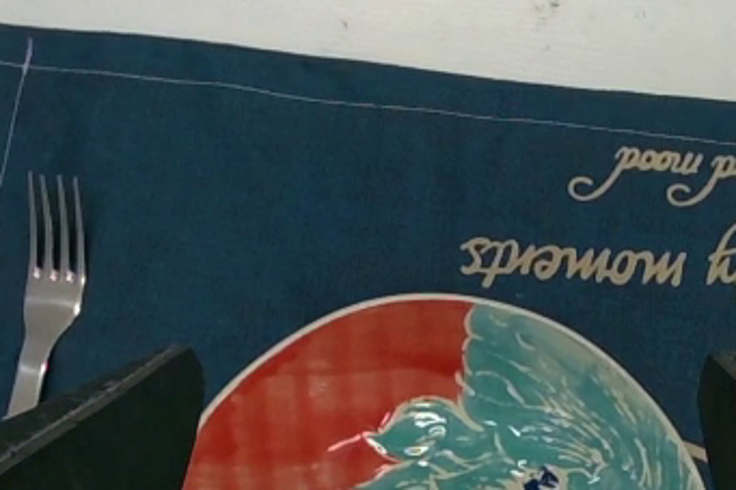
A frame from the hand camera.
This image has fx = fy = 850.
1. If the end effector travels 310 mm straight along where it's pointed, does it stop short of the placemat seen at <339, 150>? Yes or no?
No
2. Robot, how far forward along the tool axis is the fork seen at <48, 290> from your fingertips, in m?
Roughly 0.134 m ahead of the tips.
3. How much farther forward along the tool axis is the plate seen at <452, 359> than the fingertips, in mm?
Something like 105 mm.
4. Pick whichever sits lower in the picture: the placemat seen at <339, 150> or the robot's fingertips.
In the picture, the robot's fingertips appear lower than the placemat seen at <339, 150>.
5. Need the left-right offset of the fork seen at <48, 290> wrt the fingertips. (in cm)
It comes to 17.6 cm to the left.
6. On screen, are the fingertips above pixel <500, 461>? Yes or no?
Yes.
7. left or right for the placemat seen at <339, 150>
Left, judging by the image.
